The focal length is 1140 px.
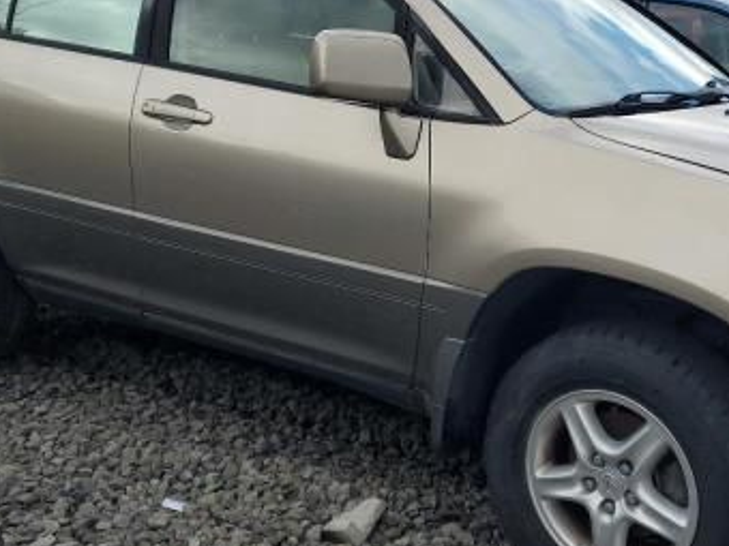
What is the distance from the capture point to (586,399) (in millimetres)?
2787

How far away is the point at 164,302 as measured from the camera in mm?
3735

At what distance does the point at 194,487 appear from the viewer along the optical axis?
140 inches

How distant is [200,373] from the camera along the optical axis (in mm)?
4445

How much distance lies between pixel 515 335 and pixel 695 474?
663 mm

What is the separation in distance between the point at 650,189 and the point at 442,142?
0.60 metres

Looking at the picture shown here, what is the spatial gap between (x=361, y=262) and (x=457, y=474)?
90 centimetres

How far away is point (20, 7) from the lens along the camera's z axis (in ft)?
13.5

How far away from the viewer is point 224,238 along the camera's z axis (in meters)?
3.47

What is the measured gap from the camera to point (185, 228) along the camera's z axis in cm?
356

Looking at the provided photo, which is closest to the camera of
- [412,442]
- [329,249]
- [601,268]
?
[601,268]

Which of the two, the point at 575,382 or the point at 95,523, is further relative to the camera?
the point at 95,523

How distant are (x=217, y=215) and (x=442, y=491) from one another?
1094mm

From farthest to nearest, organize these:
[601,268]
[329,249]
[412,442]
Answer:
1. [412,442]
2. [329,249]
3. [601,268]

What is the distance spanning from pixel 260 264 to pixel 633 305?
1138mm

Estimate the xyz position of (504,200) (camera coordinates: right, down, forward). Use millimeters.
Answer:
(358, -186, 2872)

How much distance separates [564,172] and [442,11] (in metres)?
0.65

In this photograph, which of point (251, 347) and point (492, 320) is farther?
point (251, 347)

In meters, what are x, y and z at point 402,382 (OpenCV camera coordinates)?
(0.11, 0.30, 3.21)

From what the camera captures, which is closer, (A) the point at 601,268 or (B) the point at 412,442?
(A) the point at 601,268

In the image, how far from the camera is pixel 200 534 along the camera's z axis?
10.7 feet

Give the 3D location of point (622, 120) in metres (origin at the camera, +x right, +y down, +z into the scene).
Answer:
(0.69, -0.41, 2.97)

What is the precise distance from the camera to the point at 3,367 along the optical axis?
14.8 feet
